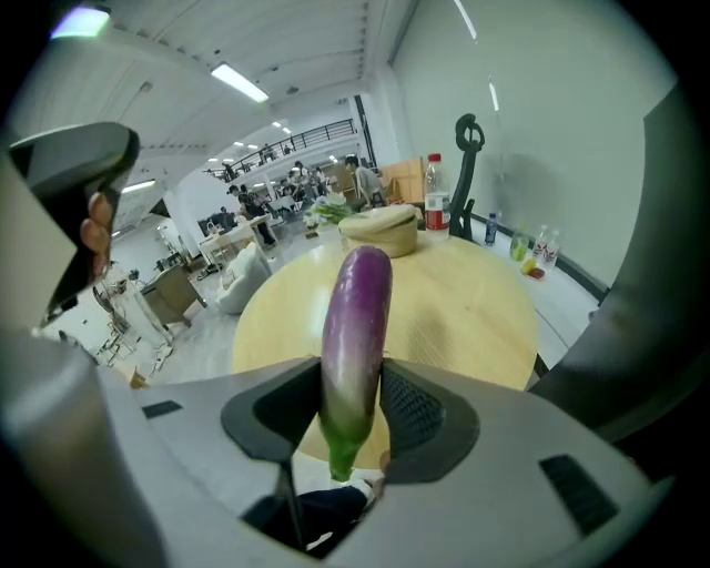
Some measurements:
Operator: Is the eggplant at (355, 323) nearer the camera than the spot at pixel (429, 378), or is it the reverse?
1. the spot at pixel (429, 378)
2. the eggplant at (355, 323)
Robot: 1
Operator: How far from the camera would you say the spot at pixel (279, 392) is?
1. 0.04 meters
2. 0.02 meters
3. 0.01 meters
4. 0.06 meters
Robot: 4
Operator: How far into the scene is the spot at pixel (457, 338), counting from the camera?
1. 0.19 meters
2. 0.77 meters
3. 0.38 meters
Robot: 1
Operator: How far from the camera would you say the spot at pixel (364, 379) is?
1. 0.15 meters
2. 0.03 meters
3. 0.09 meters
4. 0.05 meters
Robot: 3
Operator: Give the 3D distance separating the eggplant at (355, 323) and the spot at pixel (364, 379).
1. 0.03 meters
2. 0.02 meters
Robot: 1
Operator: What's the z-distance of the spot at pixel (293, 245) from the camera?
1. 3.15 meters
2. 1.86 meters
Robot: 1
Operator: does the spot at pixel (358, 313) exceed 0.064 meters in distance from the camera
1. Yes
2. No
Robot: 1
